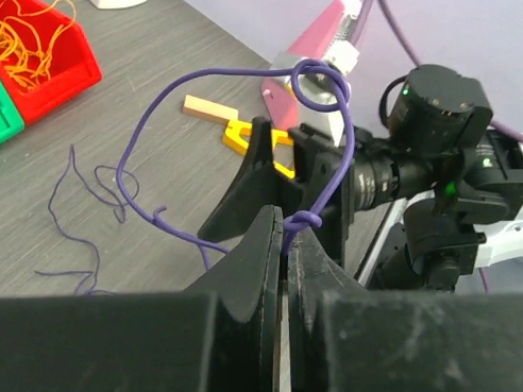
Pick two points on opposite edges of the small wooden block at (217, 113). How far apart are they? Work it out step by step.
True span ≈ 7.3 cm
Edge pixels: (184, 103), (236, 119)
Span in pixels = √((236 − 184)² + (119 − 103)²) = 54 px
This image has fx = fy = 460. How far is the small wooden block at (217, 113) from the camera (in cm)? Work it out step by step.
Depth = focal length × true span / span in pixels = 460 × 7.3 / 54 = 62.2 cm
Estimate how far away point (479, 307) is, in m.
0.034
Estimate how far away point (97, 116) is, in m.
0.561
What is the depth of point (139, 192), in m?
0.518
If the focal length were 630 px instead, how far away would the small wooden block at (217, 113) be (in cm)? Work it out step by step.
Depth = focal length × true span / span in pixels = 630 × 7.3 / 54 = 85.2 cm
